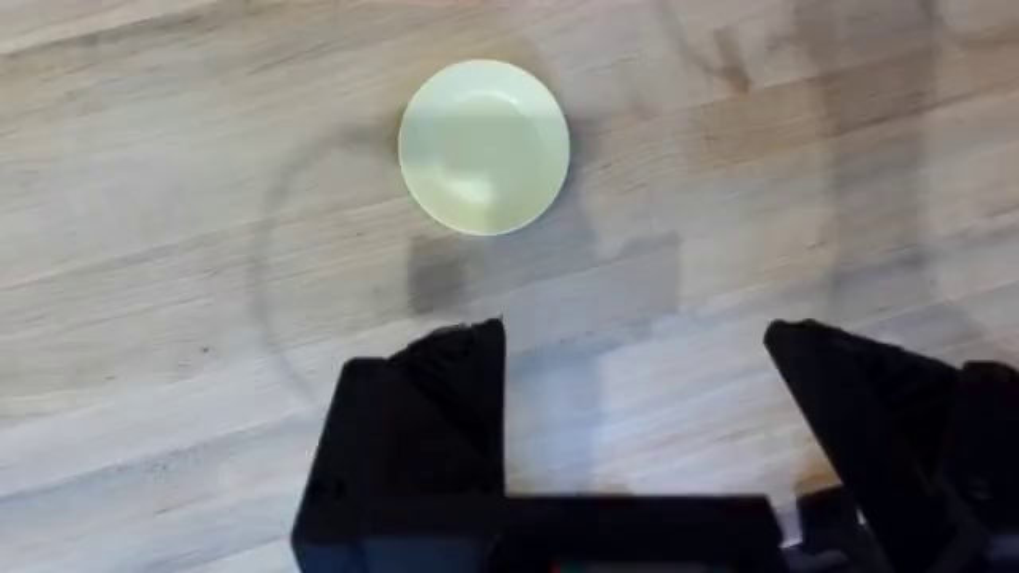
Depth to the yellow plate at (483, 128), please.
39.0 cm
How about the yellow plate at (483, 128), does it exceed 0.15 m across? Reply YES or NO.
NO
